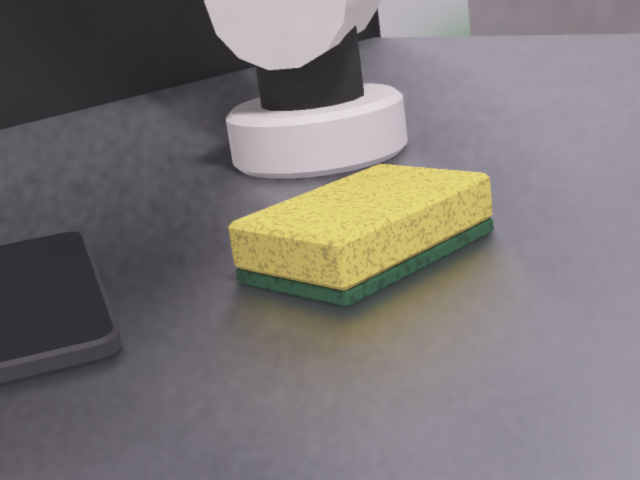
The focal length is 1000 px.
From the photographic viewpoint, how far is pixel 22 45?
0.878m

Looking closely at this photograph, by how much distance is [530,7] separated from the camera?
472.9cm

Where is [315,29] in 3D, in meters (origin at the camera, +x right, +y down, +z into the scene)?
(-0.002, -0.114, 0.541)

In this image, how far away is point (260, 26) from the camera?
0.549 metres

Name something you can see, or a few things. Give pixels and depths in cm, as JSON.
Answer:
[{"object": "sponge", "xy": [361, 232], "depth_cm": 36.8}]

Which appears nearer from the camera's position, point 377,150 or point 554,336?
point 554,336

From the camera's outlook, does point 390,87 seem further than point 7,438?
Yes

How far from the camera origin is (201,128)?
0.754m

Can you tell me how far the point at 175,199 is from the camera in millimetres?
555

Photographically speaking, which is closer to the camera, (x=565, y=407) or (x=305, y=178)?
(x=565, y=407)

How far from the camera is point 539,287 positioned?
36.1 centimetres

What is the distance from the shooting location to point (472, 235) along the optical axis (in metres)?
0.417

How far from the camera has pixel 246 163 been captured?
579 millimetres

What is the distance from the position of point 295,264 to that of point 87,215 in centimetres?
20.7

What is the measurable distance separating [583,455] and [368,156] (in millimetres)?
332

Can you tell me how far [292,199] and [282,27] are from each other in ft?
0.520

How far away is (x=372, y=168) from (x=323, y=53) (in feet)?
0.431

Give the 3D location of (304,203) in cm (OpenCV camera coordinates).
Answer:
(-0.6, -1.5, 41.3)
